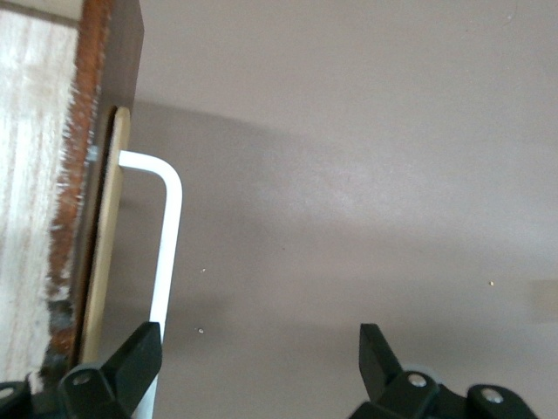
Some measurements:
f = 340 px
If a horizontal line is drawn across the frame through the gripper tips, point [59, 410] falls below it.
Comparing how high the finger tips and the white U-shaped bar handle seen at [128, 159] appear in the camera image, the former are lower.
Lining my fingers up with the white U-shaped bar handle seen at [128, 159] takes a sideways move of 5.6 centimeters left.
